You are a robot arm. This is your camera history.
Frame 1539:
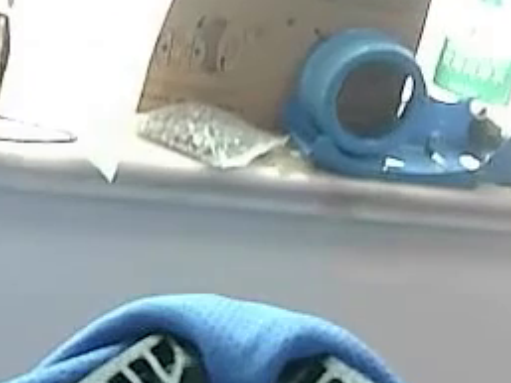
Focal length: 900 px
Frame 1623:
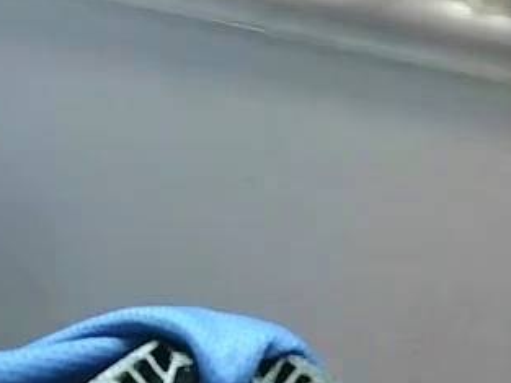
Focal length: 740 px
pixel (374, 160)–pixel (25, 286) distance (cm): 19
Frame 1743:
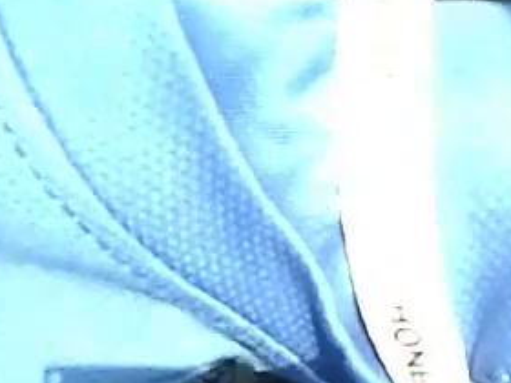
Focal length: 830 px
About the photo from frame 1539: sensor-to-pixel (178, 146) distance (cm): 55
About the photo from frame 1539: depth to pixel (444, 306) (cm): 64
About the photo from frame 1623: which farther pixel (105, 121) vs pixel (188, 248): pixel (188, 248)
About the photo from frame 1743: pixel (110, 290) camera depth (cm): 12
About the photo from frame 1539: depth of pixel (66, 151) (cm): 52
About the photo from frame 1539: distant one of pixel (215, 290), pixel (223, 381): pixel (215, 290)
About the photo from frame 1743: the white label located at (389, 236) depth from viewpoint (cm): 12
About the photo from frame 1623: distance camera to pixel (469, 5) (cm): 30
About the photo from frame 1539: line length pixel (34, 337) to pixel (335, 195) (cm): 21
